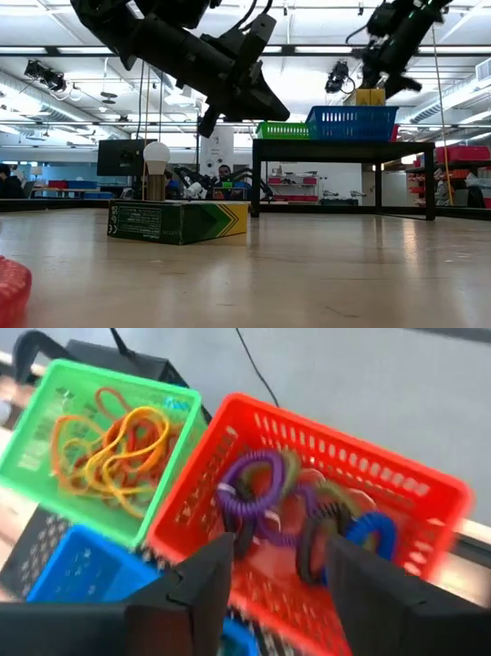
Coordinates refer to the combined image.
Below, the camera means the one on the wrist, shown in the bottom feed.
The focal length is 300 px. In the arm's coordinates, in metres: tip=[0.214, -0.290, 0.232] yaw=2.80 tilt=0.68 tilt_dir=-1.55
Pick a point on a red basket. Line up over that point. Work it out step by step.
Red basket: pixel (423, 501)
Going straight down, the gripper lands at: (310, 557)
Gap right in the image ≈ 0.070 m
Gap up in the image ≈ 0.032 m
Image right, in the arm's axes = (cos(yaw), sin(yaw)) = (cos(2.80), sin(2.80)) = (-0.942, 0.335)
Image up, in the arm's axes = (-sin(yaw), cos(yaw)) = (-0.335, -0.942)
Move = gap right · image right + gap up · image up = 0.070 · (-0.942, 0.335) + 0.032 · (-0.335, -0.942) = (-0.077, -0.007) m
Goal = tip + move = (0.214, -0.290) + (-0.077, -0.007) = (0.137, -0.297) m
Distance to move = √((-0.077)² + (-0.007)²) = 0.077 m
Lined up to begin with (within 0.02 m)? 0.077 ≥ 0.02, so no
